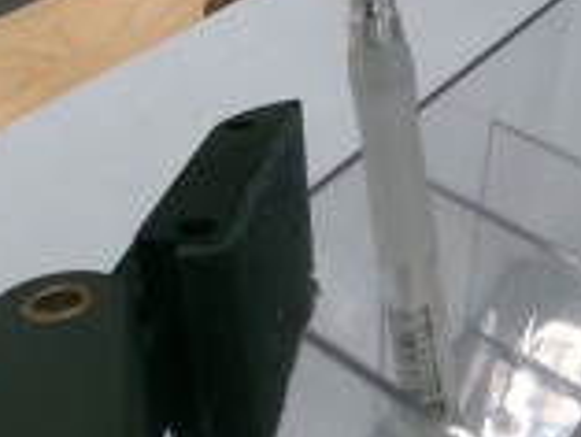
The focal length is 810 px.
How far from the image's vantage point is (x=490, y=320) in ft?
0.551

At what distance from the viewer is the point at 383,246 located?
0.145m

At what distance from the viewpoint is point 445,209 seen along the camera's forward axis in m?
0.145

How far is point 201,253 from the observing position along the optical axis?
0.082 metres

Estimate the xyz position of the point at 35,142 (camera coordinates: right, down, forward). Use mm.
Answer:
(-91, -27, 316)

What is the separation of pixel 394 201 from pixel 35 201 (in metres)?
0.183

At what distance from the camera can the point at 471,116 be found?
0.173 m

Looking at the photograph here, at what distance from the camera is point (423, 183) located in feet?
0.467

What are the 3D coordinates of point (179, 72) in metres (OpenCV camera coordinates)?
(-0.043, -0.059, 0.345)

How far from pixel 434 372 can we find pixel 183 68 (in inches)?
8.93

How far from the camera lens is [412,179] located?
14.0cm

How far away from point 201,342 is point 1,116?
0.988 feet

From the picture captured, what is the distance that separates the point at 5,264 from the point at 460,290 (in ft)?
0.549

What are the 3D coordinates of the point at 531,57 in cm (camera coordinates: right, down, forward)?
(5.7, -3.8, 18.3)

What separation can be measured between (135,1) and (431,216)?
1.049ft

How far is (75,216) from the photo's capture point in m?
0.287

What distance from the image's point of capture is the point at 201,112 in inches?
12.74
